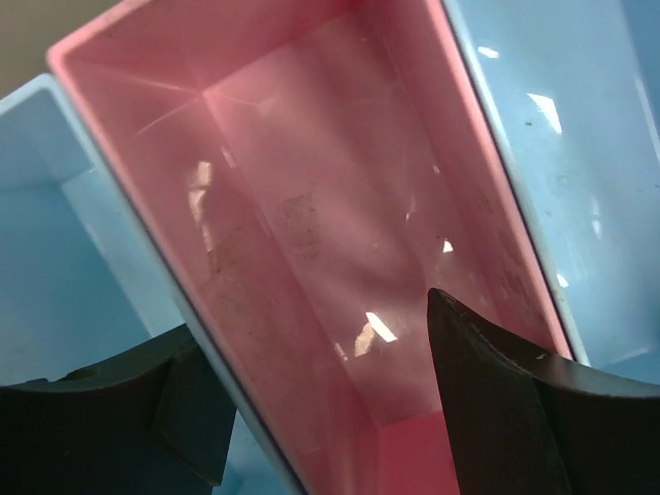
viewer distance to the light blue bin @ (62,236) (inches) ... 5.9
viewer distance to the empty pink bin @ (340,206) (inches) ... 6.1
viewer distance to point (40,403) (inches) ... 1.9
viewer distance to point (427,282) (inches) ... 6.3
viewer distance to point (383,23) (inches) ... 5.1
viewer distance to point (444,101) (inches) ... 3.7
